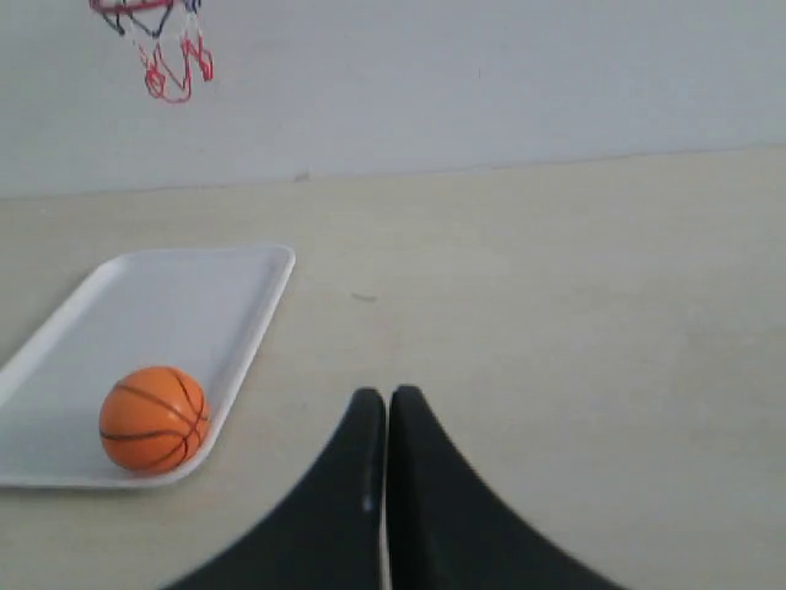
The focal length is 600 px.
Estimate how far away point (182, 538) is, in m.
0.334
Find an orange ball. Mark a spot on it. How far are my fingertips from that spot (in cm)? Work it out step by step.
Where the fingertips would meet: at (388, 431), depth: about 12.0 cm
Orange ball: at (154, 412), depth: about 34.2 cm
Forward = object depth - fingertip depth = 34.2 - 12.0 = 22.2 cm
Right of the fingertips: about -13.2 cm
Down from the fingertips: about 4.8 cm
Total distance = sqrt(forward^2 + right^2 + down^2) = sqrt(22.2^2 + (-13.2)^2 + 4.8^2) = 26.3 cm
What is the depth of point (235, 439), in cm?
38.9
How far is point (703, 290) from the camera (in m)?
0.451
